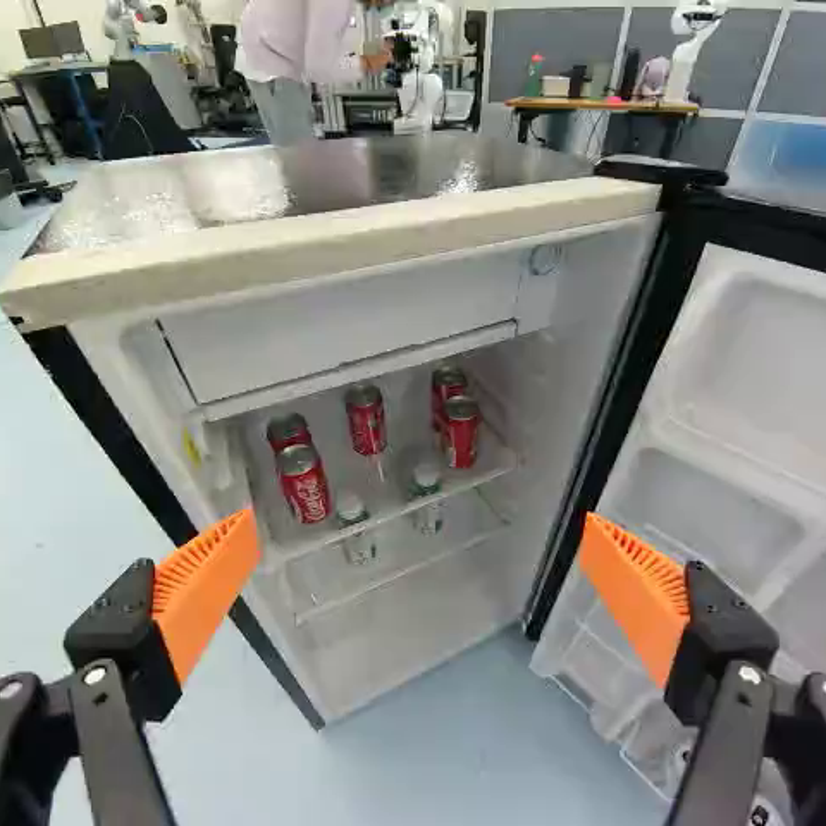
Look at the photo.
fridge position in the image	column 339, row 255
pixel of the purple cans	Not in frame.
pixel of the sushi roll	No sushi roll visible.
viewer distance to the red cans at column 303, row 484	51.5 centimetres.
